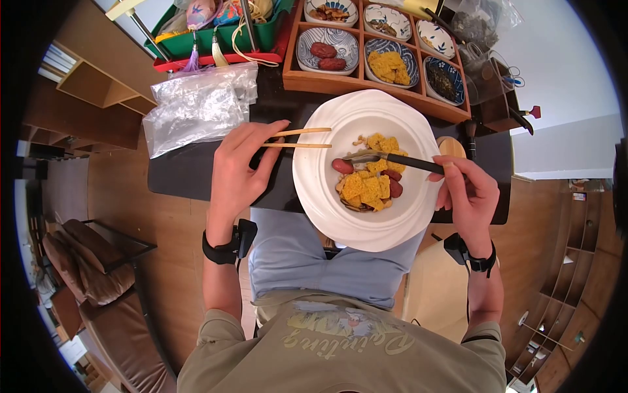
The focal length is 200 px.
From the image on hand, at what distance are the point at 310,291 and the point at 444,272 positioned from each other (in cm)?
52.0

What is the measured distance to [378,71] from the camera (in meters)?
0.275

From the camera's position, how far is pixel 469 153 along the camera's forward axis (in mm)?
321

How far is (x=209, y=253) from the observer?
0.264m

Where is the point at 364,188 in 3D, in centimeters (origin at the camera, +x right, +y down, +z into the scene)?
(5.7, -0.4, 27.1)

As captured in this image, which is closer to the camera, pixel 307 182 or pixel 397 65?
pixel 307 182

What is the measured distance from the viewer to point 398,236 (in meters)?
0.262

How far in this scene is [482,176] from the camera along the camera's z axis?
182mm

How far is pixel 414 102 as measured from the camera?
0.268 m

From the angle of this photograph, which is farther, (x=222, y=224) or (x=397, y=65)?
(x=397, y=65)

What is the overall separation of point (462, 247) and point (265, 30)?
0.458 metres

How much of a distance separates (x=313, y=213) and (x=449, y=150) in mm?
255

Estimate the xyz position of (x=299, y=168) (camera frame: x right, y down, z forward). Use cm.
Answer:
(-2.9, -2.8, 24.7)

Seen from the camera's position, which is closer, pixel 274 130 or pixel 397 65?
pixel 274 130

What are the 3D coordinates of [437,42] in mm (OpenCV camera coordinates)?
(248, -321, 295)

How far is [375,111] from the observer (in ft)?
0.843

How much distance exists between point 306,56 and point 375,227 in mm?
277

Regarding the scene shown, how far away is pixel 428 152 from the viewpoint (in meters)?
0.267

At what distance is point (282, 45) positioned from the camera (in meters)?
0.264

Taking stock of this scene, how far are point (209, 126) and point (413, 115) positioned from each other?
1.002 feet

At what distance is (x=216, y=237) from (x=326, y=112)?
226 mm
